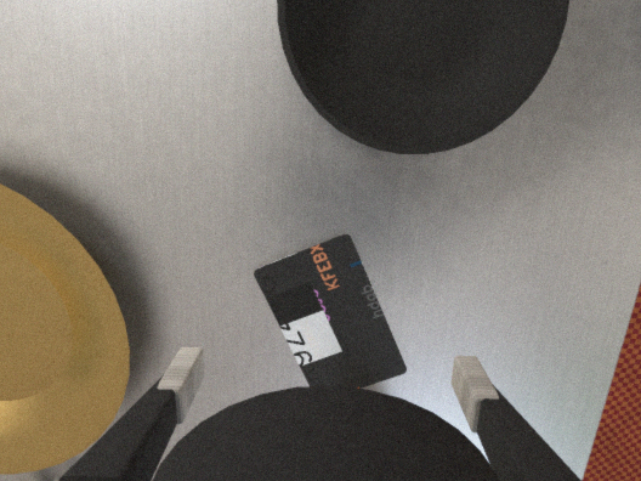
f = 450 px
What's the camera depth reading for the plate at (x=22, y=334)? 24.5 cm
Which is farther out, the bowl at (x=420, y=40) or the card at (x=332, y=316)? the card
Depth of the surface at (x=156, y=69) from the viewer? 20.5 cm
